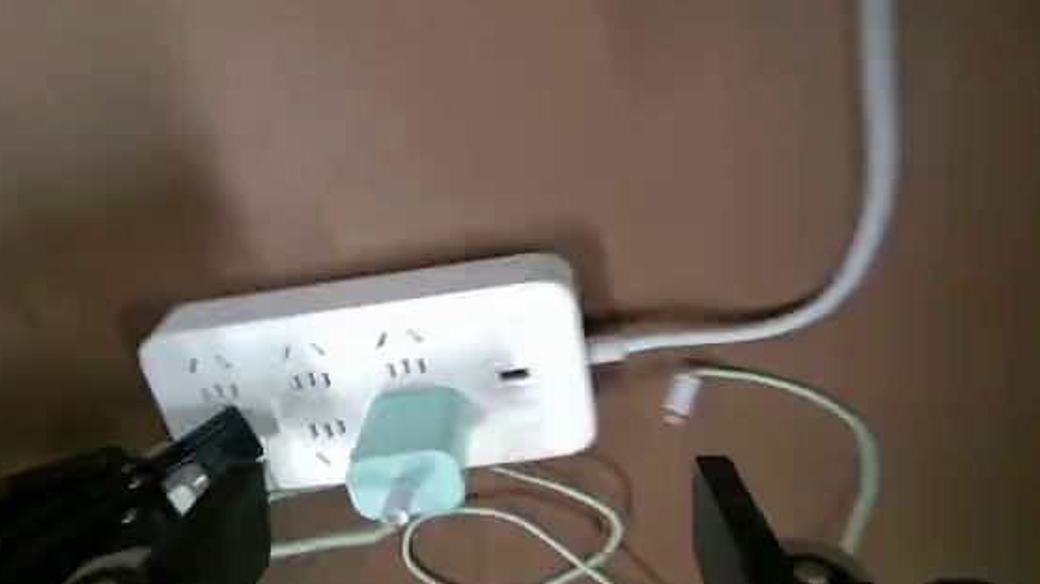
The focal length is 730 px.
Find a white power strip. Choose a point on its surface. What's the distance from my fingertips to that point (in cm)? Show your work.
Where the fingertips would meet: pixel (487, 465), depth ≈ 15.6 cm
White power strip: pixel (303, 357), depth ≈ 29.8 cm
Forward = object depth - fingertip depth = 29.8 - 15.6 = 14.2 cm
Right of the fingertips ≈ -8.4 cm
Down from the fingertips ≈ 0.5 cm
Total distance = √(forward² + right² + down²) = √(14.2² + (-8.4)² + 0.5²) = 16.5 cm
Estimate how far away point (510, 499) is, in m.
0.362
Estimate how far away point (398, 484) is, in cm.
26.8
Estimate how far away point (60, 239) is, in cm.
30.7
